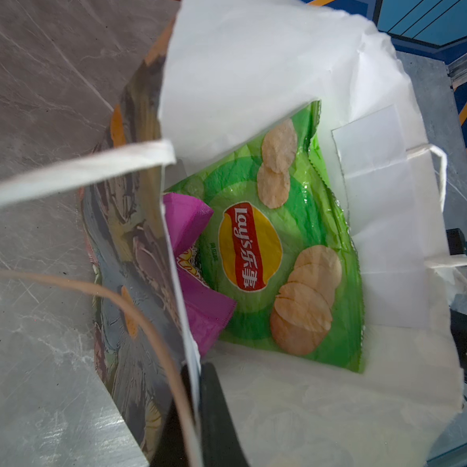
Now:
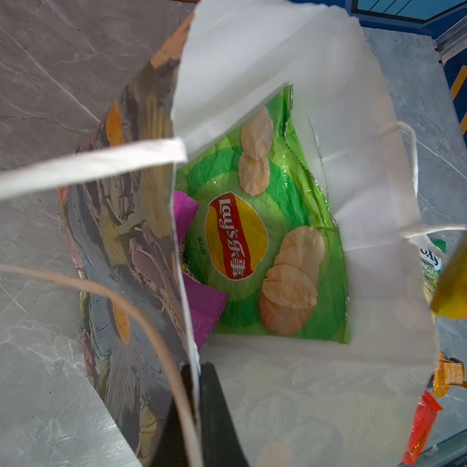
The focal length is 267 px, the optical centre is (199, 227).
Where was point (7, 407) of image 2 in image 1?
[14, 396]
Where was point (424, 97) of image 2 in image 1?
[434, 121]
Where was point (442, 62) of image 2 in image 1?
[453, 87]
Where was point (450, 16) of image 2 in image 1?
[464, 44]
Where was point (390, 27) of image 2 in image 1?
[406, 49]
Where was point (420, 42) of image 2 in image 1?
[433, 67]
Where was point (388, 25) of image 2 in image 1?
[404, 47]
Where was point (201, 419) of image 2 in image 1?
on the gripper
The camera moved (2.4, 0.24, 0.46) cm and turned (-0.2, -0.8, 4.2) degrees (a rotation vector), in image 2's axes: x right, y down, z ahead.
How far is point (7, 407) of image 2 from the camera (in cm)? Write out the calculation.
Same point in image 1: (14, 396)
Lens distortion: small, but non-square pixels can throw off triangulation
Estimated depth ~ 28.1 cm
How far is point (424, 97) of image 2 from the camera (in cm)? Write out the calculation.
Same point in image 1: (434, 121)
Lens distortion: small, but non-square pixels can throw off triangulation
Estimated depth ~ 56.2 cm
